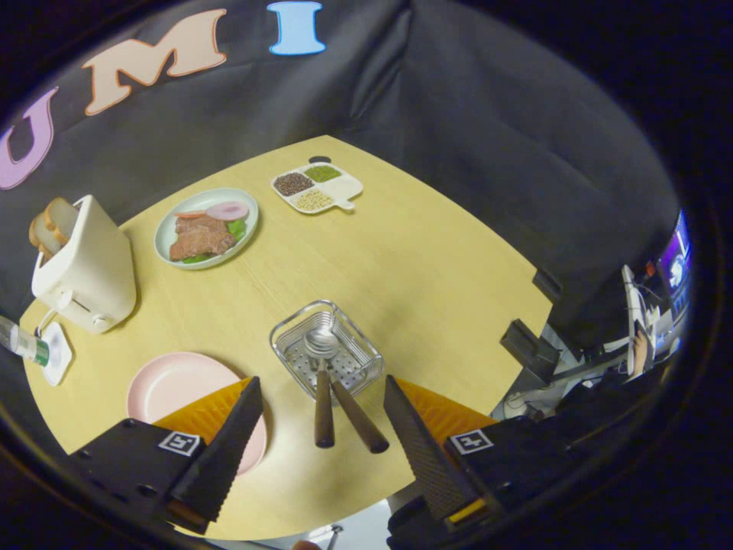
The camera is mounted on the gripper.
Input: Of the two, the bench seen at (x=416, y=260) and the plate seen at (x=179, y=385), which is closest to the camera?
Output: Between the bench seen at (x=416, y=260) and the plate seen at (x=179, y=385), the lens is nearest to the plate.
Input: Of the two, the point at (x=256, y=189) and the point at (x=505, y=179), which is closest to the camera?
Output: Between the point at (x=256, y=189) and the point at (x=505, y=179), the lens is nearest to the point at (x=256, y=189).
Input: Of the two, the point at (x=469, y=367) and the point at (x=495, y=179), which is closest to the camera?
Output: Between the point at (x=469, y=367) and the point at (x=495, y=179), the lens is nearest to the point at (x=469, y=367).
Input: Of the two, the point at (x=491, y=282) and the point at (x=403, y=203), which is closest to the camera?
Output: Between the point at (x=491, y=282) and the point at (x=403, y=203), the lens is nearest to the point at (x=491, y=282).
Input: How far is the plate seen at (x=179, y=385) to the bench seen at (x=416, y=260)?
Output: In the real scene, the plate seen at (x=179, y=385) and the bench seen at (x=416, y=260) are separated by 16.6 inches, point to point.
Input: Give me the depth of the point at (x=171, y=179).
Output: The camera sees the point at (x=171, y=179) at a depth of 17.8 inches.
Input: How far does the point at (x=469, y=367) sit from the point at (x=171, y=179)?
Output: A string stretched from the point at (x=171, y=179) to the point at (x=469, y=367) would measure 31.3 inches.
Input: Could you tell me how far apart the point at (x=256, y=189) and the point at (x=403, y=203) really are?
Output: The 3D distance between the point at (x=256, y=189) and the point at (x=403, y=203) comes to 12.6 inches.
